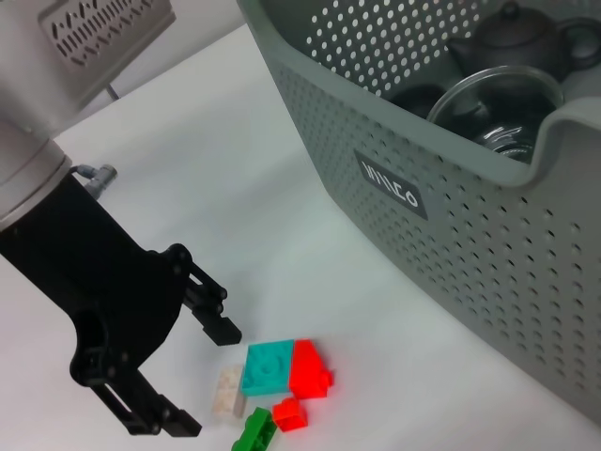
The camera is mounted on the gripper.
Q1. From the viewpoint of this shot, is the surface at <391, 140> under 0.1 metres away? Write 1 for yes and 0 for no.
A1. 0

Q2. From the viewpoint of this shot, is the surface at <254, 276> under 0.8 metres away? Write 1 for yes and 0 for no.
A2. 1

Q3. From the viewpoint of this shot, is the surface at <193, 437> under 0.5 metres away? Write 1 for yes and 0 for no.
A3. 1

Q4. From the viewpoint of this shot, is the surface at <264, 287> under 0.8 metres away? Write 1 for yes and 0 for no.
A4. 1

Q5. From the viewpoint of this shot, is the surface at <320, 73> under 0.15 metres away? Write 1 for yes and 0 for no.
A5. 0

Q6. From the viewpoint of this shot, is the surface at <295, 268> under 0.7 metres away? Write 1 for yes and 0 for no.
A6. 1

